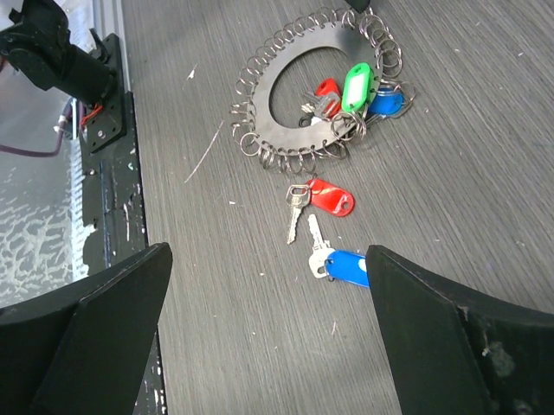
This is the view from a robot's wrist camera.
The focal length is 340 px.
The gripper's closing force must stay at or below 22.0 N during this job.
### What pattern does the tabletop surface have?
It has a streaky grey wood-grain pattern.

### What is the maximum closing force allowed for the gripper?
The maximum closing force allowed is 22.0 N.

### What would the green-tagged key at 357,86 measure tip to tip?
4.4 centimetres

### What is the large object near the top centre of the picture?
a flat metal hoop with small rings around its edge

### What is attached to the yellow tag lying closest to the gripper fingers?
That tag is blue, not yellow, and it has a key attached.

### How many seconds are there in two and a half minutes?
There are 150 seconds in two and a half minutes.

